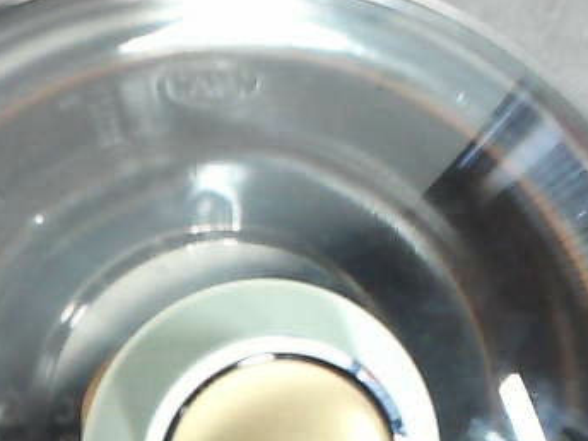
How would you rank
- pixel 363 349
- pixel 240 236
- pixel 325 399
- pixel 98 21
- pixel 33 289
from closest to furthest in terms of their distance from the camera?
1. pixel 325 399
2. pixel 363 349
3. pixel 98 21
4. pixel 33 289
5. pixel 240 236

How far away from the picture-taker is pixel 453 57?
20.7cm

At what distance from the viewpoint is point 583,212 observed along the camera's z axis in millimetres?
211

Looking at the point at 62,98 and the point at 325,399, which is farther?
the point at 62,98

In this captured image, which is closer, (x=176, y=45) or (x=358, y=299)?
(x=176, y=45)

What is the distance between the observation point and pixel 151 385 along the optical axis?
143mm

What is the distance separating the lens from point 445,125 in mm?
219

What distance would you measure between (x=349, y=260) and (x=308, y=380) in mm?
158

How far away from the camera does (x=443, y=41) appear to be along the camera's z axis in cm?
20.5

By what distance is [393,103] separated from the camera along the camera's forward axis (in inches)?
8.63

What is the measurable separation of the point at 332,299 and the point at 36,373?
0.514ft

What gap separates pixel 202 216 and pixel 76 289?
0.051 meters

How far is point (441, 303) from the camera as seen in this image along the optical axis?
280 millimetres

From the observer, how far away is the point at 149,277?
0.277m

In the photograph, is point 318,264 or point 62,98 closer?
point 62,98

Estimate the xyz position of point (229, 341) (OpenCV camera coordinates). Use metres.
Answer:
(-0.012, 0.022, 0.141)

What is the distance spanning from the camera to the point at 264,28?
0.207 metres

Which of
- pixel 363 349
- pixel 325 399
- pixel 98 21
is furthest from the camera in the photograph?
pixel 98 21

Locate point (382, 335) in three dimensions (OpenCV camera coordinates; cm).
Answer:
(1.8, 2.3, 15.3)

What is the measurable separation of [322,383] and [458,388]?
164mm

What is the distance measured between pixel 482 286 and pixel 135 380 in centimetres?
15.0

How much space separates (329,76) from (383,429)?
0.113 metres

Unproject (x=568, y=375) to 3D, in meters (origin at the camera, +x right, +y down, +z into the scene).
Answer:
(0.081, 0.046, 0.229)
